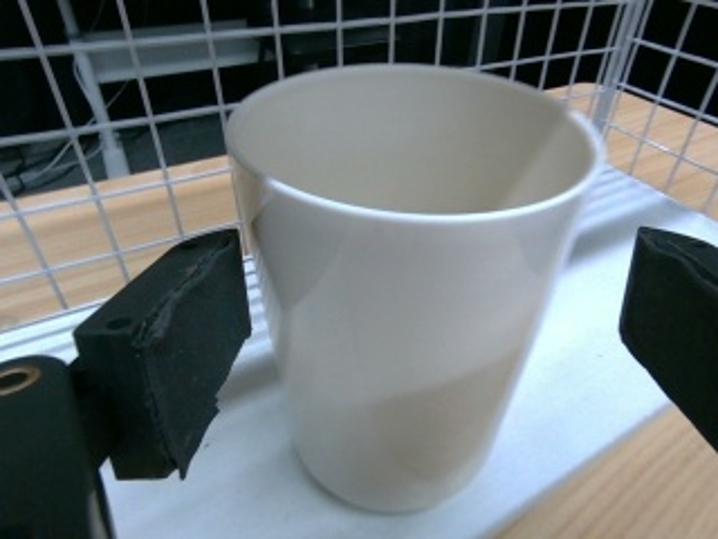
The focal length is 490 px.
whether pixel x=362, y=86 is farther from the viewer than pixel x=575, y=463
No.
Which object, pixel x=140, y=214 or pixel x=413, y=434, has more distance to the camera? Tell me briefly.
That would be pixel x=140, y=214.
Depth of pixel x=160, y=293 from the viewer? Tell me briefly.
About 79 mm.
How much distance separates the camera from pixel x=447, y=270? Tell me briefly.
I'd say 79 mm.
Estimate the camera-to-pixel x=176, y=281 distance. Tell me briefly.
I'd estimate 83 mm.
